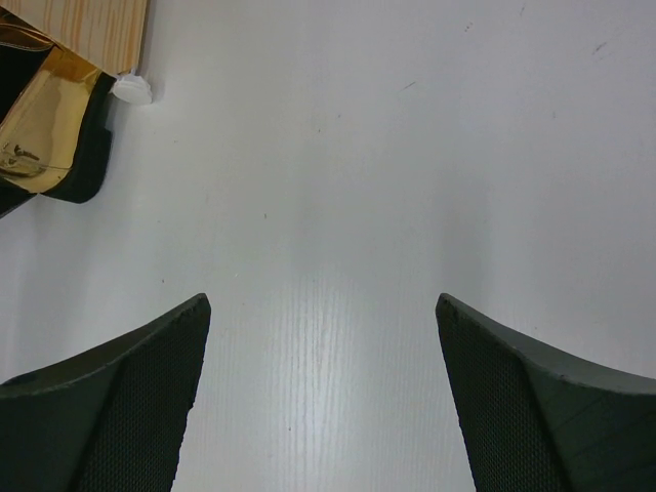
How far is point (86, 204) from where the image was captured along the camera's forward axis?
0.421m

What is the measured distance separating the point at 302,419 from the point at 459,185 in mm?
221

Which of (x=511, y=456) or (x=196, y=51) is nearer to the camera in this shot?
(x=511, y=456)

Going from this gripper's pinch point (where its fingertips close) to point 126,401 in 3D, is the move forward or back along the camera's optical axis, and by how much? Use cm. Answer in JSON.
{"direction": "back", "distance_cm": 6.2}

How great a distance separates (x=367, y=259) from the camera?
31.9cm

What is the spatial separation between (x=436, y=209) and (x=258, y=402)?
0.696 feet

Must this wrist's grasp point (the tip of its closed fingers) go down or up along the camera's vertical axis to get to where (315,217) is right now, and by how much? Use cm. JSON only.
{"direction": "up", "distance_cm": 4.5}

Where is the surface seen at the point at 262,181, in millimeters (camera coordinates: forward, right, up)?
(359, -56, 58)

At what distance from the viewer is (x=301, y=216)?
34.2 centimetres

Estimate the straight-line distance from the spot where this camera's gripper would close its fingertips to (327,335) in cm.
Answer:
17.9

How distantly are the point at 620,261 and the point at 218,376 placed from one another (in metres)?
0.318

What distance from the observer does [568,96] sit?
0.289 meters

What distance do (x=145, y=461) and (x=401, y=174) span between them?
0.886 ft

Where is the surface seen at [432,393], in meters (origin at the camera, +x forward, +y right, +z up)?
(0.291, 0.077, -0.106)

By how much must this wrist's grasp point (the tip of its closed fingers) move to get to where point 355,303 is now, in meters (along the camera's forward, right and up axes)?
(0.169, 0.025, -0.024)

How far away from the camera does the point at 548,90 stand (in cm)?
29.4

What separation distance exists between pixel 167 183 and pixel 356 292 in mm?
217

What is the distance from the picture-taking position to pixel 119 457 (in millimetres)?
84

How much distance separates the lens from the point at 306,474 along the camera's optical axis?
1.022ft

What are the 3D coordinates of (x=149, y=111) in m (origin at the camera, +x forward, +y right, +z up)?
(0.412, -0.183, 0.141)

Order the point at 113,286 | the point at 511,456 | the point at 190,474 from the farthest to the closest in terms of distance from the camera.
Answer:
the point at 113,286 > the point at 190,474 > the point at 511,456

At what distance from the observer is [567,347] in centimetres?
26.8

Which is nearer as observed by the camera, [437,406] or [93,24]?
[437,406]

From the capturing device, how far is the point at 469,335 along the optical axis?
11.3 centimetres

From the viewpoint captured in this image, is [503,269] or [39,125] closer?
[503,269]

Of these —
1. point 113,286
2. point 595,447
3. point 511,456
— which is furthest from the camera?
point 113,286

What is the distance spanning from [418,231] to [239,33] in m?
0.264
